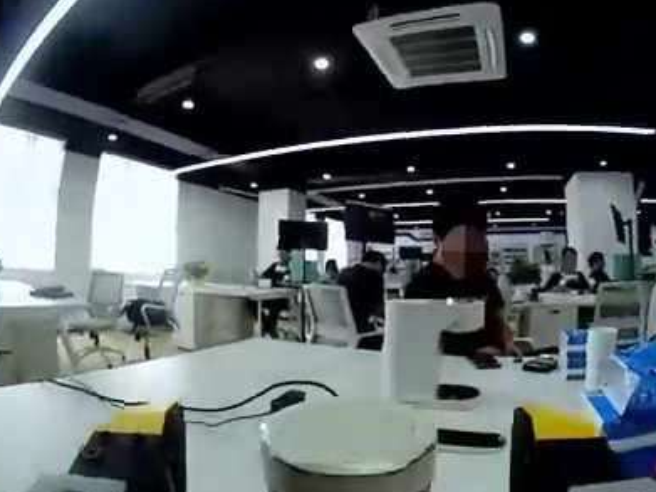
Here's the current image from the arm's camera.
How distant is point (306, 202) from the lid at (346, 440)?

Approx. 6037 millimeters

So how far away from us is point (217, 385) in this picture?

Approx. 744 millimeters

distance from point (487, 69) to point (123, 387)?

Approx. 3068 millimeters

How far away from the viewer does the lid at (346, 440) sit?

Approx. 98 millimeters

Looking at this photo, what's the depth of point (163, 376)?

Approx. 761 millimeters

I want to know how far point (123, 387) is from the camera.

Approx. 645 millimeters

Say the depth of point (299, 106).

Approx. 4015 millimeters

